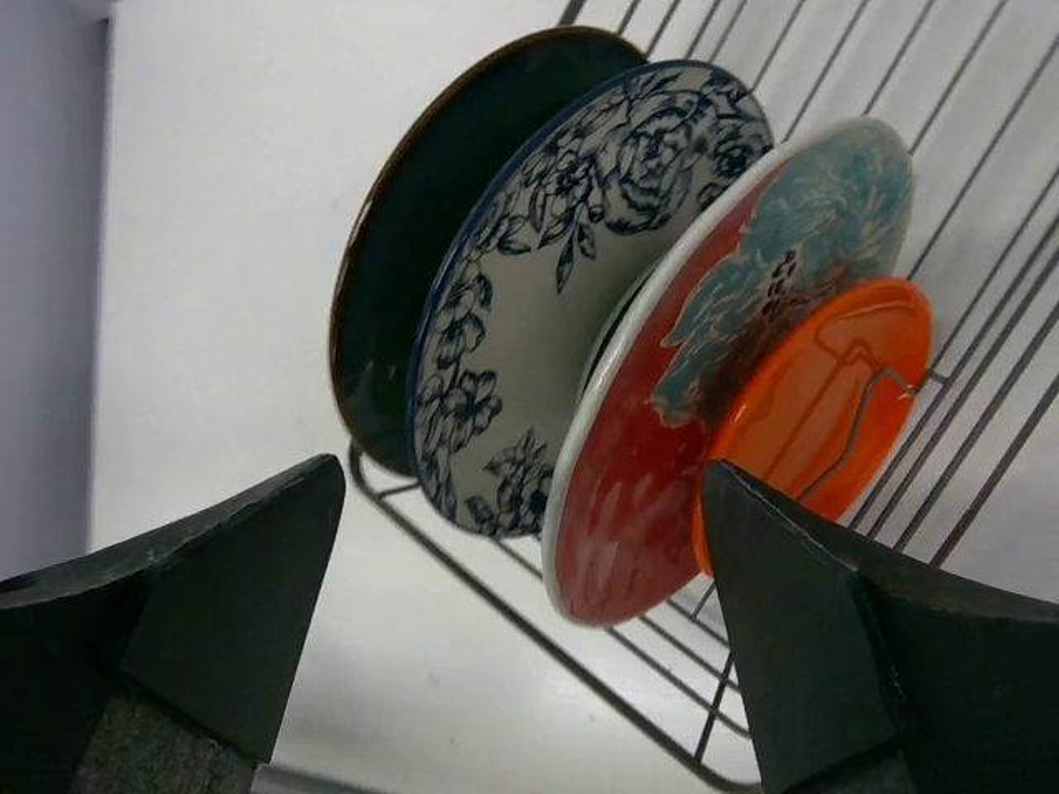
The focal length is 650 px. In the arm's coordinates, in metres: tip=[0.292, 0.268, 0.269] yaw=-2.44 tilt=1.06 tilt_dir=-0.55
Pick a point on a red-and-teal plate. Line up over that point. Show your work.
Red-and-teal plate: pixel (662, 480)
Spot straight below the gripper: (676, 471)
Error right in the picture ≈ -0.005 m
Error up in the picture ≈ -0.003 m
Picture right, in the arm's axes = (cos(yaw), sin(yaw)) = (cos(-2.44), sin(-2.44)) = (-0.764, -0.645)
Picture up, in the arm's axes = (-sin(yaw), cos(yaw)) = (0.645, -0.764)
Move = error right · picture right + error up · picture up = -0.005 · (-0.764, -0.645) + (-0.003) · (0.645, -0.764) = (0.002, 0.006) m
Goal = tip + move = (0.292, 0.268) + (0.002, 0.006) = (0.294, 0.274) m
Length of the move = √(0.002² + 0.006²) = 0.006 m
Lined up already (within 0.02 m)? 0.006 < 0.02, so yes
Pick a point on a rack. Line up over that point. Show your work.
Rack: pixel (497, 588)
Spot straight below the gripper: (676, 471)
Error right in the picture ≈ -0.161 m
Error up in the picture ≈ -0.079 m
Picture right, in the arm's axes = (cos(yaw), sin(yaw)) = (cos(-2.44), sin(-2.44)) = (-0.764, -0.645)
Picture up, in the arm's axes = (-sin(yaw), cos(yaw)) = (0.645, -0.764)
Move = error right · picture right + error up · picture up = -0.161 · (-0.764, -0.645) + (-0.079) · (0.645, -0.764) = (0.072, 0.164) m
Goal = tip + move = (0.292, 0.268) + (0.072, 0.164) = (0.364, 0.432) m
Length of the move = √(0.072² + 0.164²) = 0.179 m
Lined up already (within 0.02 m)? 0.179 ≥ 0.02, so no
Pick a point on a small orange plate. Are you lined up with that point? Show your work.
Small orange plate: pixel (828, 406)
Spot straight below the gripper: (676, 471)
Error right in the picture ≈ 0.052 m
Error up in the picture ≈ 0.026 m
Picture right, in the arm's axes = (cos(yaw), sin(yaw)) = (cos(-2.44), sin(-2.44)) = (-0.764, -0.645)
Picture up, in the arm's axes = (-sin(yaw), cos(yaw)) = (0.645, -0.764)
Move = error right · picture right + error up · picture up = 0.052 · (-0.764, -0.645) + 0.026 · (0.645, -0.764) = (-0.023, -0.053) m
Goal = tip + move = (0.292, 0.268) + (-0.023, -0.053) = (0.269, 0.215) m
Length of the move = √((-0.023)² + (-0.053)²) = 0.058 m
Lined up (within 0.02 m)? 0.058 ≥ 0.02, so no
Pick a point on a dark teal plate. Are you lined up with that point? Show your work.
Dark teal plate: pixel (434, 232)
Spot straight below the gripper: (676, 471)
Error right in the picture ≈ -0.059 m
Error up in the picture ≈ 0.081 m
Picture right, in the arm's axes = (cos(yaw), sin(yaw)) = (cos(-2.44), sin(-2.44)) = (-0.764, -0.645)
Picture up, in the arm's axes = (-sin(yaw), cos(yaw)) = (0.645, -0.764)
Move = error right · picture right + error up · picture up = -0.059 · (-0.764, -0.645) + 0.081 · (0.645, -0.764) = (0.097, -0.024) m
Goal = tip + move = (0.292, 0.268) + (0.097, -0.024) = (0.389, 0.244) m
Length of the move = √(0.097² + (-0.024)²) = 0.100 m
Lined up (within 0.02 m)? 0.100 ≥ 0.02, so no
